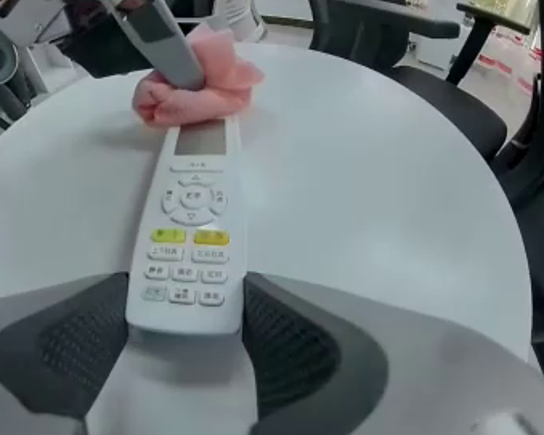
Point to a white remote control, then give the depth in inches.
(x=191, y=219), 4.6 inches
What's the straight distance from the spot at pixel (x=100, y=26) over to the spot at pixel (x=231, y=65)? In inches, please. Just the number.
4.1
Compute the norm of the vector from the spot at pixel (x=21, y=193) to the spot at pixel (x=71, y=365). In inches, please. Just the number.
6.4
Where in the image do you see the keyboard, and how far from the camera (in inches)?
keyboard not visible
